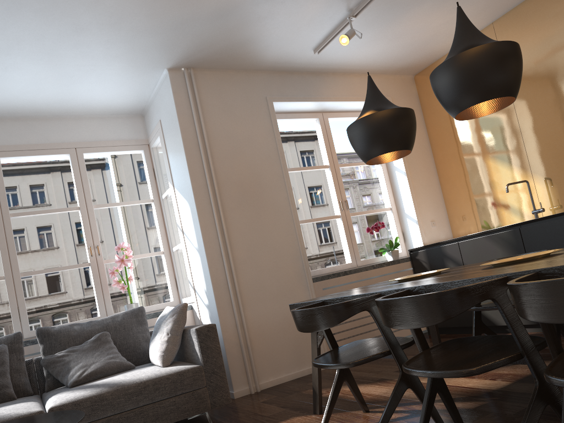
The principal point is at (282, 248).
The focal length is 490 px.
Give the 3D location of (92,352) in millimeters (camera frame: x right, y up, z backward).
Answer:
(-1377, -759, -3535)

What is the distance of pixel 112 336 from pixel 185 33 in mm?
2370

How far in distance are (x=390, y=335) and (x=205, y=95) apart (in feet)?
9.44

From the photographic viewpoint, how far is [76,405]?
285cm

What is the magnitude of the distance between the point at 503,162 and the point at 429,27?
4.73 ft

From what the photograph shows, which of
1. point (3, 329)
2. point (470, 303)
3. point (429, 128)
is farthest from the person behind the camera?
point (3, 329)

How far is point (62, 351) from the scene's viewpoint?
361cm

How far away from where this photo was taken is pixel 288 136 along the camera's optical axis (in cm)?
5369

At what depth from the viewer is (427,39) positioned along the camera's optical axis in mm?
4637

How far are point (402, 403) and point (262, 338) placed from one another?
5.15 ft

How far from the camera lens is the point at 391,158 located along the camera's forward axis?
3051 mm

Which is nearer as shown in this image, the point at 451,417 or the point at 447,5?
the point at 451,417

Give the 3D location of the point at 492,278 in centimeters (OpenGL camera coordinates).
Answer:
(75, -11, -173)

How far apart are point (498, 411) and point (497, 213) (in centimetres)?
296

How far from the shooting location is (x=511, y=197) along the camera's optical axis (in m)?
4.67

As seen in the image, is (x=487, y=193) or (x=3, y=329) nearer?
(x=487, y=193)

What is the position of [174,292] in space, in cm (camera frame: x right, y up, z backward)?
(-105, -43, -478)

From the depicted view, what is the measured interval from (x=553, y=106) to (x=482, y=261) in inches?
57.6

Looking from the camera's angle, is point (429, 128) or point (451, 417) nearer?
point (451, 417)

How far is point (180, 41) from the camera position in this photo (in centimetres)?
373

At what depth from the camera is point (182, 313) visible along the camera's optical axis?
11.2 ft

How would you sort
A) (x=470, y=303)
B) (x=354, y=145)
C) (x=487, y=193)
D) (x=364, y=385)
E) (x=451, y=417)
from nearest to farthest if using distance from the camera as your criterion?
(x=470, y=303)
(x=451, y=417)
(x=354, y=145)
(x=364, y=385)
(x=487, y=193)

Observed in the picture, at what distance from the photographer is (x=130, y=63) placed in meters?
3.88
